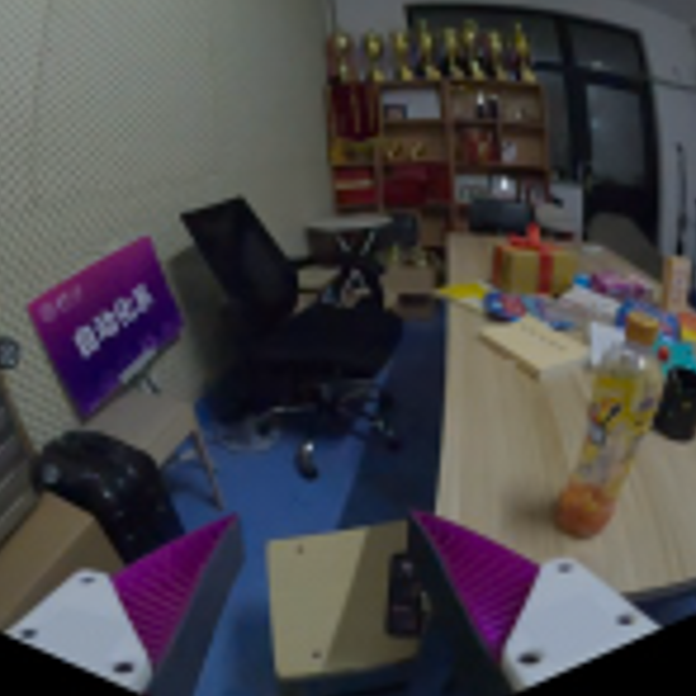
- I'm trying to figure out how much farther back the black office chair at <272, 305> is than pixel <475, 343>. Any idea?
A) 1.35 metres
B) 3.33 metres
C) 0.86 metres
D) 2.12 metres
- C
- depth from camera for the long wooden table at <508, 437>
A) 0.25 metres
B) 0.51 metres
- B
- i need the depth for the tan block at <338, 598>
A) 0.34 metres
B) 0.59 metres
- B
